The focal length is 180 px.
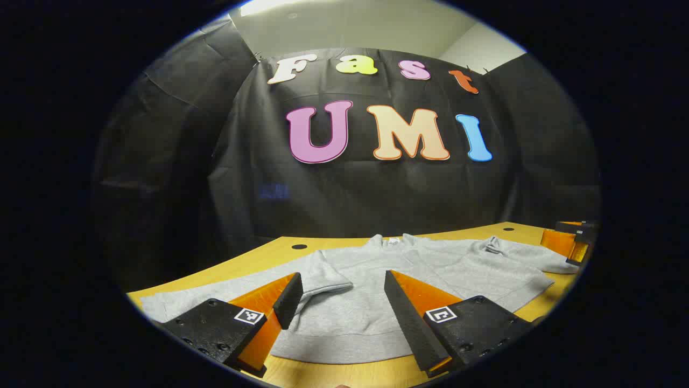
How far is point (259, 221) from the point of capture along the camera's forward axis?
711 millimetres

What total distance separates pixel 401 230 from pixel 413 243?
200mm

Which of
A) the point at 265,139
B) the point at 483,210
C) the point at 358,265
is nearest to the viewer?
the point at 358,265

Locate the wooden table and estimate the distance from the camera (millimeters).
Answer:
(269, 250), 502 millimeters

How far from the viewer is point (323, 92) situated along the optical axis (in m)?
0.666

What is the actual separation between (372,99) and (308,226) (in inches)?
26.92

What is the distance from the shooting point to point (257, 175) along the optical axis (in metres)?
0.711

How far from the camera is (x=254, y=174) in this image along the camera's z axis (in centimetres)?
71.4

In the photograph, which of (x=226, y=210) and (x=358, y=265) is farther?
(x=226, y=210)

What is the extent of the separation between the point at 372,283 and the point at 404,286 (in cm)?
17.9

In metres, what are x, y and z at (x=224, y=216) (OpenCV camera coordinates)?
(-0.580, 0.107, 0.693)

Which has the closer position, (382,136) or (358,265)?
(358,265)

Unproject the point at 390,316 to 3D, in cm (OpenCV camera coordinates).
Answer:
(5.7, 16.4, 15.8)

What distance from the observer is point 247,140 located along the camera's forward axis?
28.35 inches

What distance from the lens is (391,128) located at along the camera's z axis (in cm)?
61.4

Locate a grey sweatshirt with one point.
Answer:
(431, 269)

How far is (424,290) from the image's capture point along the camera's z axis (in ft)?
0.306

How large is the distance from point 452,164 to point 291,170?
677 mm

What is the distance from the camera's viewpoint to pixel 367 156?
0.633 metres
